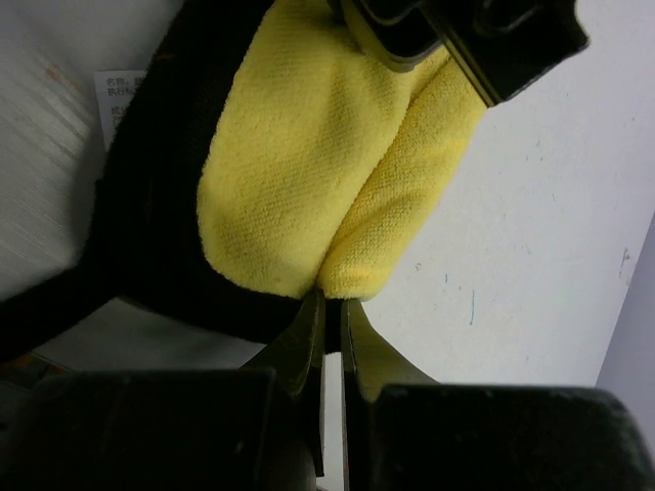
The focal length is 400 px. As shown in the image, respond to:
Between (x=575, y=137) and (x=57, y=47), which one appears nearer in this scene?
(x=57, y=47)

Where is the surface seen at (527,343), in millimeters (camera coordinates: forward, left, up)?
(350, -168, -80)

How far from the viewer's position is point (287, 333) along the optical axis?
0.328 feet

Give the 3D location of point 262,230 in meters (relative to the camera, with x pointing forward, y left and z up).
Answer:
(0.136, 0.025, 0.007)

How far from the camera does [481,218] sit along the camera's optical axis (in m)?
0.251

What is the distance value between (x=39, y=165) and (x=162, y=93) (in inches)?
1.43

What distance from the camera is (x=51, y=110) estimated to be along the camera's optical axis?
93 mm

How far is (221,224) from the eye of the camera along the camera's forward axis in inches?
5.21

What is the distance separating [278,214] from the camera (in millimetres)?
137

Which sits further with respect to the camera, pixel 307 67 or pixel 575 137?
pixel 575 137

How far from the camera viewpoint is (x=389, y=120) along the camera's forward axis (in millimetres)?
150

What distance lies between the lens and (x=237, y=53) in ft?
0.410

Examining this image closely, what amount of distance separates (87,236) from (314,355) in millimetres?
68

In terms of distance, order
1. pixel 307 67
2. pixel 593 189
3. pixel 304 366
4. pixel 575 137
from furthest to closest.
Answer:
pixel 593 189 → pixel 575 137 → pixel 307 67 → pixel 304 366

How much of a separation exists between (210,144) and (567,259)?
378 millimetres

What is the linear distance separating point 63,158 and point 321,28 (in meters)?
0.091

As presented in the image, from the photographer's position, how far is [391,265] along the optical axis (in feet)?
0.508

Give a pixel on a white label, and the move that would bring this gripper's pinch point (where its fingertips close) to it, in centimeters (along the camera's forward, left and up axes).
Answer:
(115, 97), offset (-4.7, 5.5, 5.7)
